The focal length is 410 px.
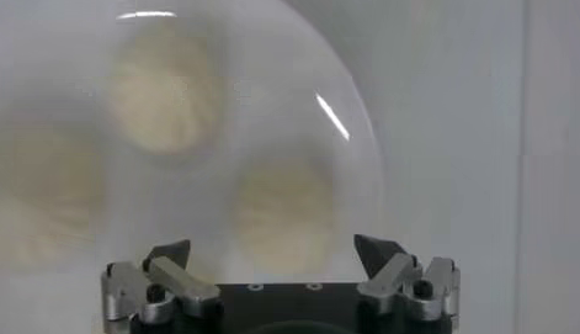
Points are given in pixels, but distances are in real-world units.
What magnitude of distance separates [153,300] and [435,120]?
33.1 centimetres

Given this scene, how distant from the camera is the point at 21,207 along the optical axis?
24.4 cm

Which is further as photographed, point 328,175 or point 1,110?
point 328,175

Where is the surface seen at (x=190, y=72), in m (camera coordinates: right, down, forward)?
(-0.073, -0.069, 0.290)

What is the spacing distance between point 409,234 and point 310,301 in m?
0.247

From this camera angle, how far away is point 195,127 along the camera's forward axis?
29.5cm

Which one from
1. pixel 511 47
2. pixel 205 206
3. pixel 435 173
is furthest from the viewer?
pixel 511 47

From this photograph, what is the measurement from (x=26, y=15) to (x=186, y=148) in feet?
0.428

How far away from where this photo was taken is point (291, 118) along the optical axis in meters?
0.323

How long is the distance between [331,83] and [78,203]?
206 millimetres

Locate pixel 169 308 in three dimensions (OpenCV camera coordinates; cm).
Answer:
(-4.4, 5.1, 14.6)

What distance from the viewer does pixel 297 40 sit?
1.012 ft

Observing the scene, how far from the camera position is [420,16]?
39.6cm

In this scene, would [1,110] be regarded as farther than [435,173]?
No

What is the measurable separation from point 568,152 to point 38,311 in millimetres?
539

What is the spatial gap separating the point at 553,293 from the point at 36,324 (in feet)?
1.637

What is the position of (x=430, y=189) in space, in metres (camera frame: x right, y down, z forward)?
(0.132, 0.021, 0.398)

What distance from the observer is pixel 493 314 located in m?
0.428

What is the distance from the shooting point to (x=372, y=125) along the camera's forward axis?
0.369m

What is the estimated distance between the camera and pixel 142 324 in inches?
5.62

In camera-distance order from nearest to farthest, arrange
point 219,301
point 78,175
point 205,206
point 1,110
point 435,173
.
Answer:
point 219,301, point 1,110, point 78,175, point 205,206, point 435,173

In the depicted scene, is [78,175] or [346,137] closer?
[78,175]

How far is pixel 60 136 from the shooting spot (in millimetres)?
255
